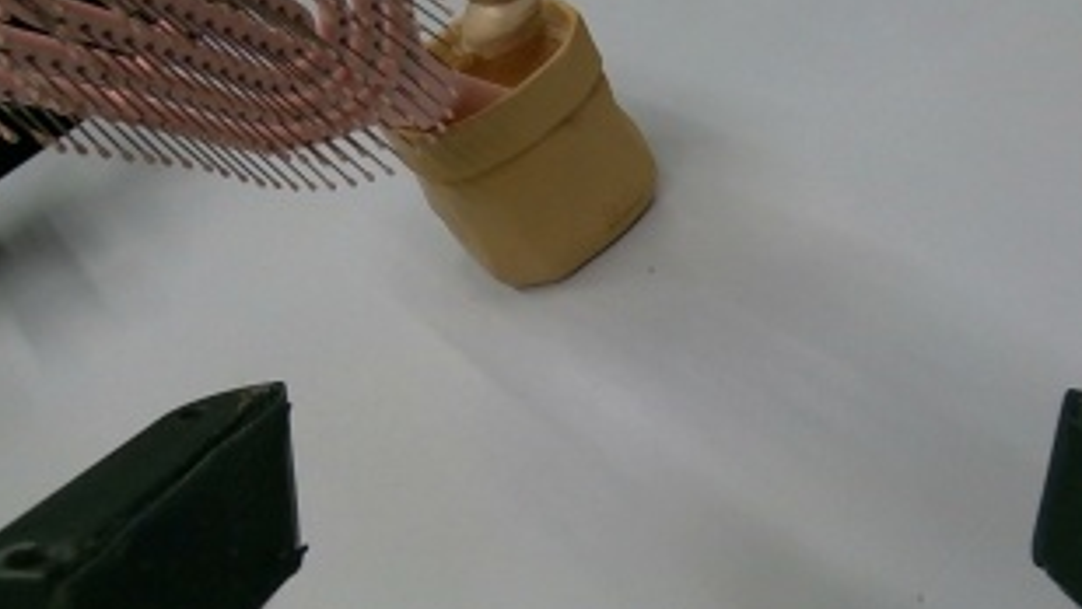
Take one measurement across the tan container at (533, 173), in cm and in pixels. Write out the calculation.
Actual size ≈ 7.2 cm
Edges: (460, 237), (612, 92)
Size in pixels = sqrt((612 - 460)^2 + (237 - 92)^2) = 210 px
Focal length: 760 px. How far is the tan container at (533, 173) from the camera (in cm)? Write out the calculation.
Distance = focal length * actual size / size in pixels = 760 * 7.2 / 210 = 26.1 cm
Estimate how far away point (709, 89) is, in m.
0.329
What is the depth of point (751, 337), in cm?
24.6
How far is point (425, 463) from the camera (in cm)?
25.9
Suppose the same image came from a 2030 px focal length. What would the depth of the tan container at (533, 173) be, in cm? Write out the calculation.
Distance = focal length * actual size / size in pixels = 2030 * 7.2 / 210 = 69.6 cm
